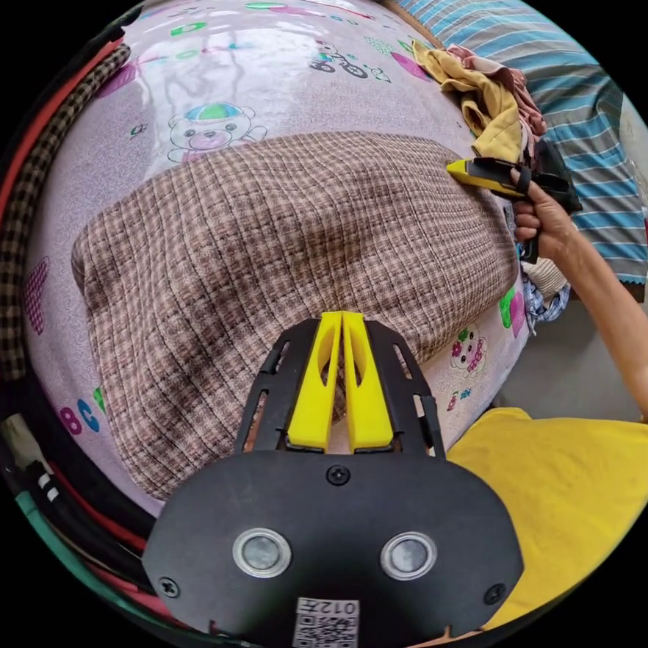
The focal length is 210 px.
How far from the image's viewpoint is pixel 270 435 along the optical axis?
0.064 meters

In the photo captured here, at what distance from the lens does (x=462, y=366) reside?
0.312 m

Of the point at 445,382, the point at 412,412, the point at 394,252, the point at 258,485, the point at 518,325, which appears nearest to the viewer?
the point at 258,485

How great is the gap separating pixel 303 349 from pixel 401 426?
0.181 feet

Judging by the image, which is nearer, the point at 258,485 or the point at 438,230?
the point at 258,485

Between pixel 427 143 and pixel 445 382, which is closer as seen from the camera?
pixel 427 143

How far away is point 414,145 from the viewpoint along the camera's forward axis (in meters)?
0.187

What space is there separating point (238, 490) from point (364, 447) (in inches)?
1.66

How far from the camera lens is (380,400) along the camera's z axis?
0.075 metres

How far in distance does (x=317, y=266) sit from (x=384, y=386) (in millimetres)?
99

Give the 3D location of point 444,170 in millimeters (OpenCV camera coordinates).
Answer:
(158, -205, 199)

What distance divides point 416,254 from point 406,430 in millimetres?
160

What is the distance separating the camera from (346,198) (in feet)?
0.470

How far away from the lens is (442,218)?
0.186 metres

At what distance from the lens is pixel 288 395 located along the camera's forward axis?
0.252ft

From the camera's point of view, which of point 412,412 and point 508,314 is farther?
point 508,314

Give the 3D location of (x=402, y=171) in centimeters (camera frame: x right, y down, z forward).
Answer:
(7.8, -15.3, 16.3)

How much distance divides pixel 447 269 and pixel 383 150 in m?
0.139

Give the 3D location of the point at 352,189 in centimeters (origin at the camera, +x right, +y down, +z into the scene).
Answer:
(2.2, -10.9, 14.5)

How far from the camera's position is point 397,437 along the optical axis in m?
0.063

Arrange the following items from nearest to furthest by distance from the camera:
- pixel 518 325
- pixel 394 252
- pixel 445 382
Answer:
pixel 394 252 < pixel 445 382 < pixel 518 325

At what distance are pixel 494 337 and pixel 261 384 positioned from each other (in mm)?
482

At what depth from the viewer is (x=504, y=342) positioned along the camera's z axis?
15.04 inches
